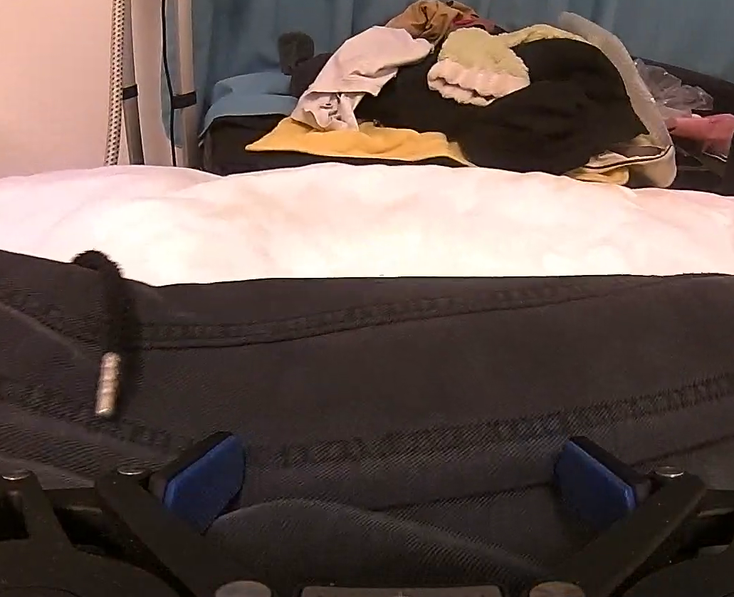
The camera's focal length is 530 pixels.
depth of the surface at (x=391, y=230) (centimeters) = 27.8
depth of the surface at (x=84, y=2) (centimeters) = 106.8
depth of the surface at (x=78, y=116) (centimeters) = 122.3
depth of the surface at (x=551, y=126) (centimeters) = 77.1
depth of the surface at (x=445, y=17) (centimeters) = 101.3
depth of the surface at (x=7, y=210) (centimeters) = 25.9
